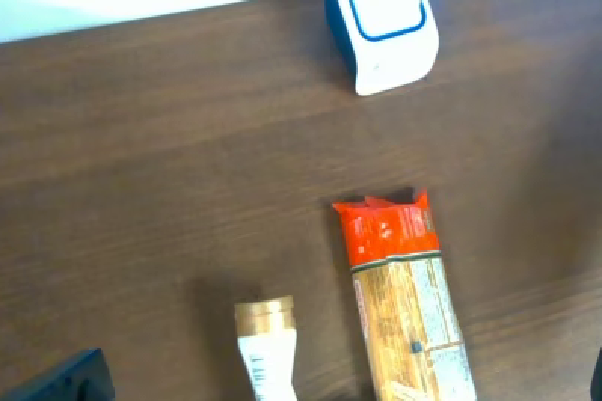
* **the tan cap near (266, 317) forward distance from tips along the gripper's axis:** 24 centimeters
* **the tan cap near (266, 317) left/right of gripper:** left
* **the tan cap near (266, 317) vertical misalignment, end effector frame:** down by 18 centimeters
